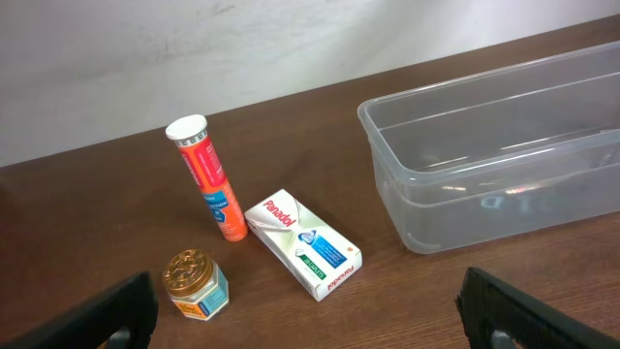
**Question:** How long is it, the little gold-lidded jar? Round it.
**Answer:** It's 6 cm long.

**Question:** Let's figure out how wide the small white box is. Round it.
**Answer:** I'd estimate 5 cm.

